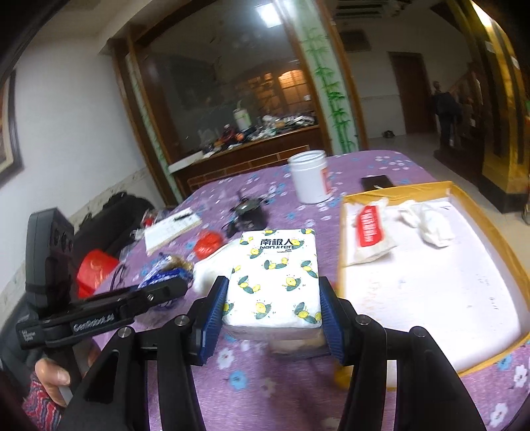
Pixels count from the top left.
Operator: Estimate the white tissue pack at 273,297's real width, not how big it looks in the image.
Robot: 5.0 cm
Operator: The notepad at 161,234 and the white tissue pack at 273,297: which of them is farther from the lens?
Robot: the notepad
Operator: how far is it the notepad at 161,234 to the white tissue pack at 273,297
Robot: 57.9 cm
